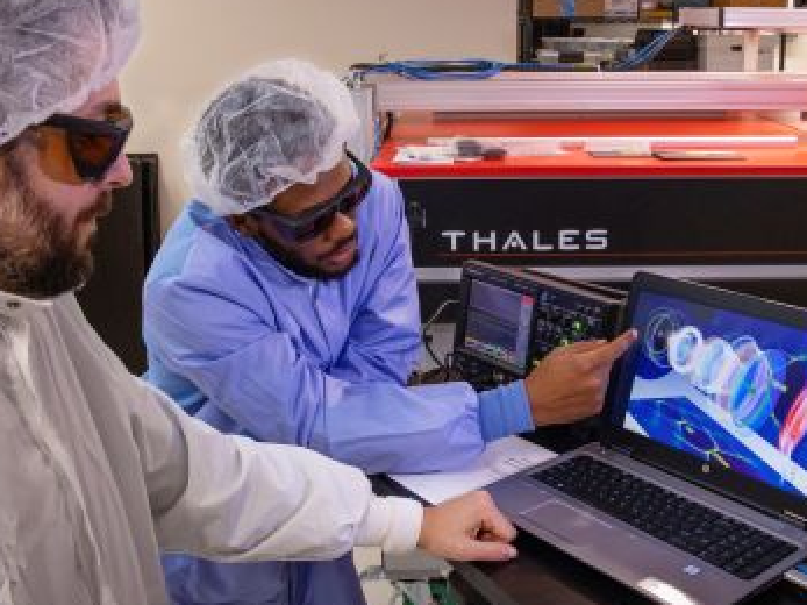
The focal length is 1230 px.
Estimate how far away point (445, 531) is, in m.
1.366
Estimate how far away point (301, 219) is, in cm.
154.6
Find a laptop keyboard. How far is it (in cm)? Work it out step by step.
Location: (668, 515)
Endpoints: (538, 471), (780, 559)
Size in the image = √((780 - 538)² + (559 - 471)²) = 258 px
Real size ≈ 28.7 cm
Distance = focal length × real size / size in the image = 1230 × 28.7 / 258 = 136.8 cm
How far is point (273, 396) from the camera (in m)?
1.500
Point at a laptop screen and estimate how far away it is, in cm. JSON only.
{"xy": [743, 389], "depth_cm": 140.4}
